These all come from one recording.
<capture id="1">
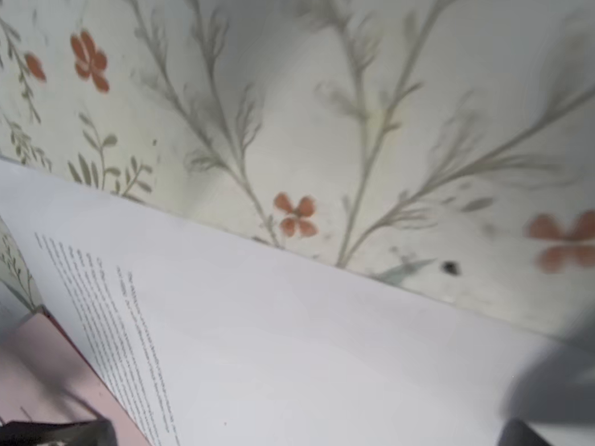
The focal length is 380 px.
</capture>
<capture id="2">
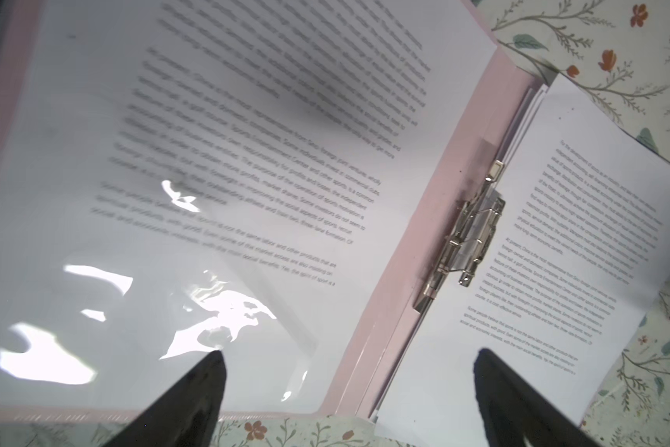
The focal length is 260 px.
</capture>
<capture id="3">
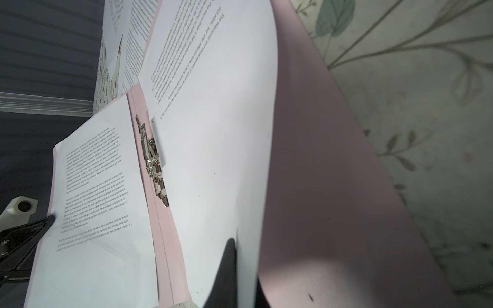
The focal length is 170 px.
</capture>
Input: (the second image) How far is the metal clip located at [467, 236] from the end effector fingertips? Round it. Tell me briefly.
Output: Something like 6 inches.
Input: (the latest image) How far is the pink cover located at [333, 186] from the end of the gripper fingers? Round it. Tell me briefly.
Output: Close to 2 inches.
